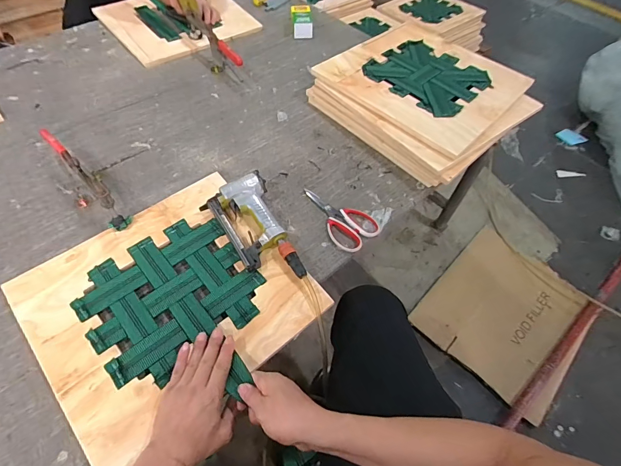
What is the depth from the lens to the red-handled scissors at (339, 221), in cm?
74.8
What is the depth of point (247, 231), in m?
0.657
